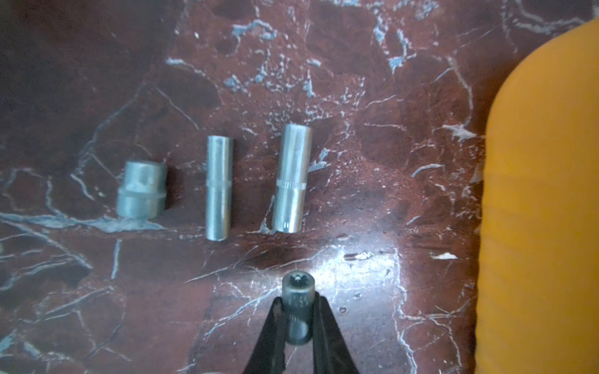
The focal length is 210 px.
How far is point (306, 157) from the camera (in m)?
0.098
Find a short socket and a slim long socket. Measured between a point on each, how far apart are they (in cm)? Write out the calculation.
Short socket: pixel (142, 190), depth: about 9.2 cm
Slim long socket: pixel (219, 160), depth: about 9.7 cm
Difference across the image: about 3.4 cm
Depth difference = 9.7 - 9.2 = 0.5 cm
Distance = sqrt(difference across the image^2 + depth difference^2) = sqrt(3.4^2 + 0.5^2) = 3.4 cm
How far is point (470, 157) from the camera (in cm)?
11.6
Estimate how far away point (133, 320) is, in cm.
11.7
